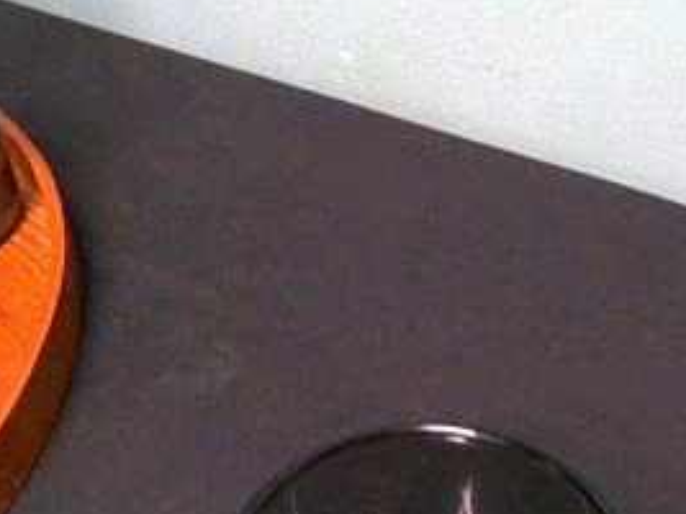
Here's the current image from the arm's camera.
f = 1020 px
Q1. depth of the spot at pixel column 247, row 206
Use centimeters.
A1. 35.2 cm from the camera.

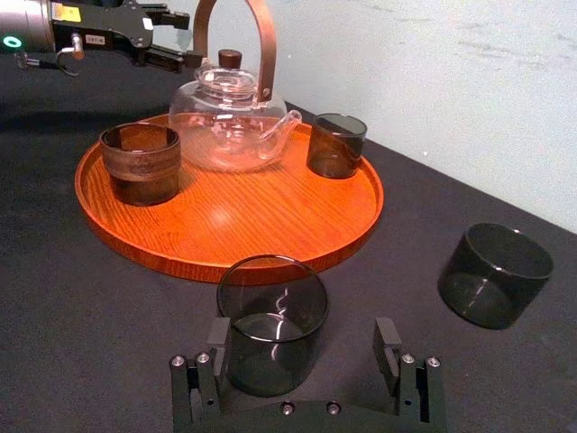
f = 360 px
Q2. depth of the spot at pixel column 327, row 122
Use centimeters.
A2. 43.8 cm from the camera.

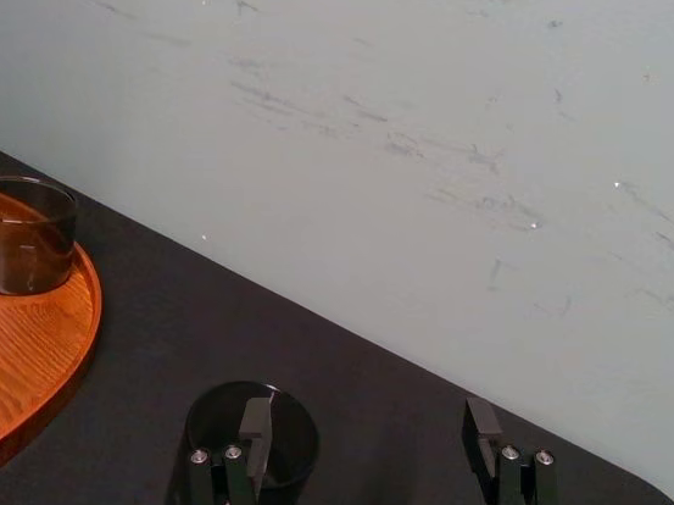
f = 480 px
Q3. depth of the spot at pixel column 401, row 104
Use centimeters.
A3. 39.5 cm from the camera.

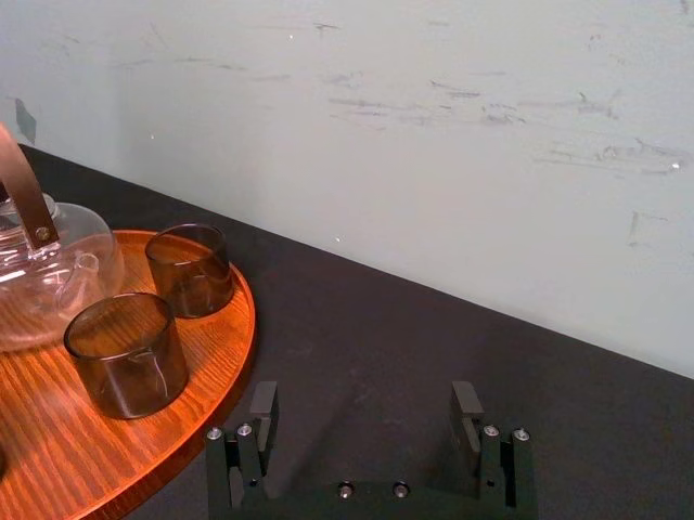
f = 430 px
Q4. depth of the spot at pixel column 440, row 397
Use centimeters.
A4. 32.1 cm from the camera.

